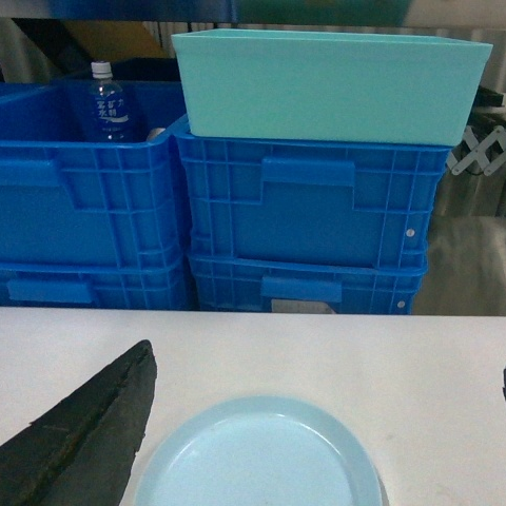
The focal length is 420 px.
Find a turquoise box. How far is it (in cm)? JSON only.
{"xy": [326, 84], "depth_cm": 42.9}
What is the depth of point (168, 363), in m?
0.462
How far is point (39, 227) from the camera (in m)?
0.500
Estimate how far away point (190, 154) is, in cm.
48.8
